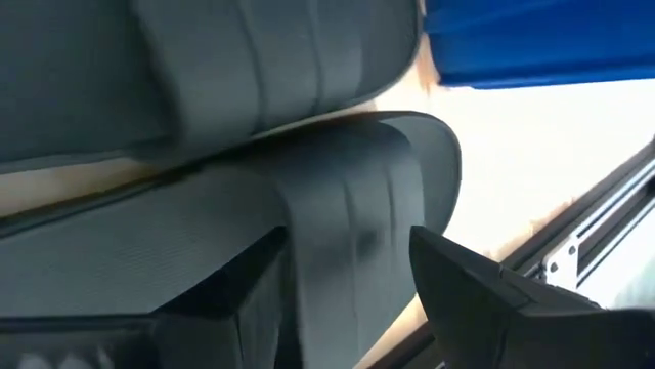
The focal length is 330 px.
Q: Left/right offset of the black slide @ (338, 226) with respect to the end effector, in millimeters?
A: 6 mm left
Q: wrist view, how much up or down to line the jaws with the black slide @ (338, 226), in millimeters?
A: 3 mm up
